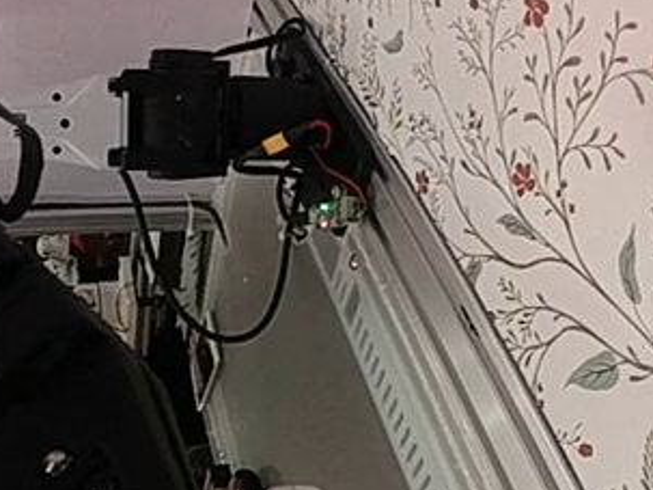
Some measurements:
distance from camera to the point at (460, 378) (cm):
37.2
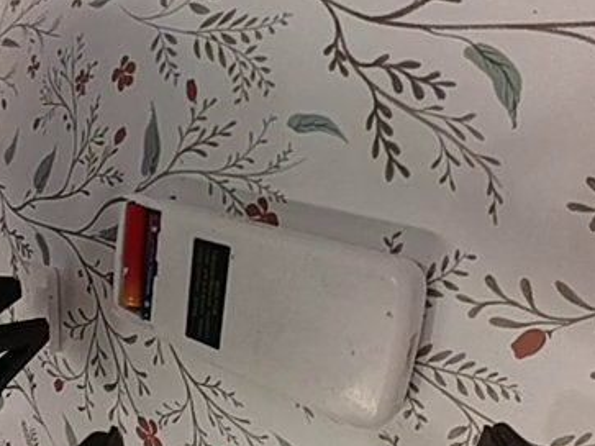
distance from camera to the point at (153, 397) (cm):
24.0
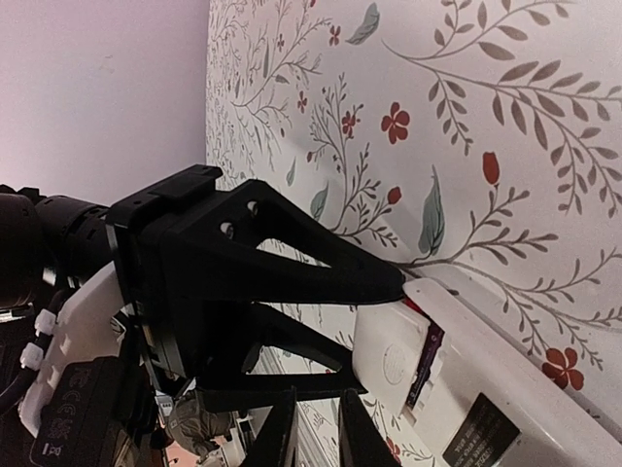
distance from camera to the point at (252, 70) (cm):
28.8
